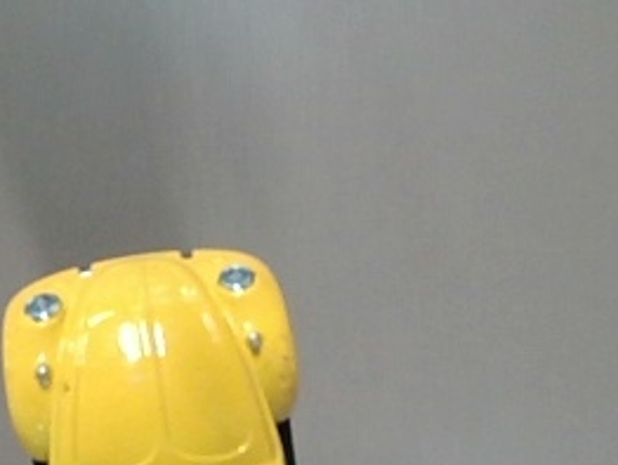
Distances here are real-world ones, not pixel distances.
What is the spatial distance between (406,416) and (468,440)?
0.069ft

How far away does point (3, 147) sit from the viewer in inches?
11.56

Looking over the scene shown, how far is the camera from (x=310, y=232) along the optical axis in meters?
0.296

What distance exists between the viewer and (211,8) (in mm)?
297

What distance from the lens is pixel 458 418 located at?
0.296 metres

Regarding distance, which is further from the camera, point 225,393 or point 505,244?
point 505,244

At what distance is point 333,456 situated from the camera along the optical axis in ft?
0.967

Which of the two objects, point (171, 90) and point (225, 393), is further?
point (171, 90)

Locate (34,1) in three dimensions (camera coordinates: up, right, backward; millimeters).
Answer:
(75, -90, -295)

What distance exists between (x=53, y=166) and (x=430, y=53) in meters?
0.127

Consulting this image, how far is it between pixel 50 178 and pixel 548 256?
0.163 meters

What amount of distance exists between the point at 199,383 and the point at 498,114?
18.9cm

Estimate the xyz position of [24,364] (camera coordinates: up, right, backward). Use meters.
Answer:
(-0.021, -0.045, -0.141)

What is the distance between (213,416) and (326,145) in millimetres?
171

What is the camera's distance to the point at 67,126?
29.4 centimetres

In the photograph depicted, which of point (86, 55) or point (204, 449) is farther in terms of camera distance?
point (86, 55)

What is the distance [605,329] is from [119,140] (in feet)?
0.550

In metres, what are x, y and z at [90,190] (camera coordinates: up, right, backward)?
(0.014, -0.071, -0.294)

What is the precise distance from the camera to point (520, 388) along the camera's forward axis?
29.7 centimetres

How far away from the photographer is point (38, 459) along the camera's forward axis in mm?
144

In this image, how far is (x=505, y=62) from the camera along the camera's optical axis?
299 mm
